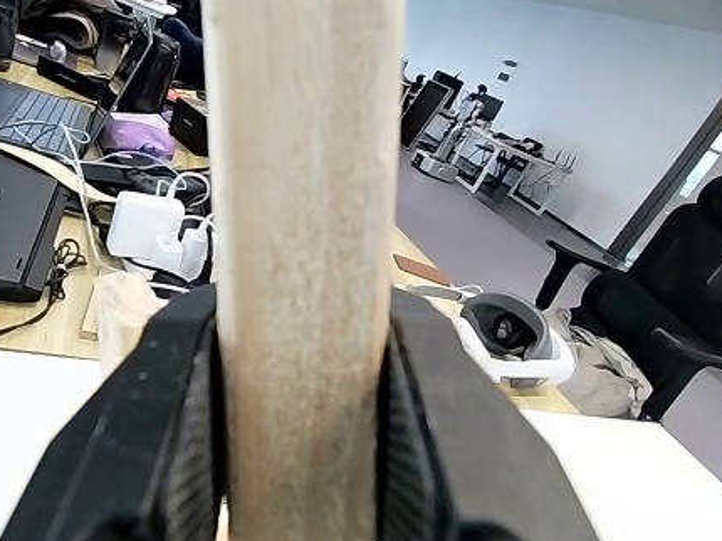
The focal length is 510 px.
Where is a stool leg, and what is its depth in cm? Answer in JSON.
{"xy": [304, 115], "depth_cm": 6.4}
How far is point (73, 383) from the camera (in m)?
0.449
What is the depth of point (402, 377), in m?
0.067
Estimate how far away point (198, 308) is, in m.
0.079
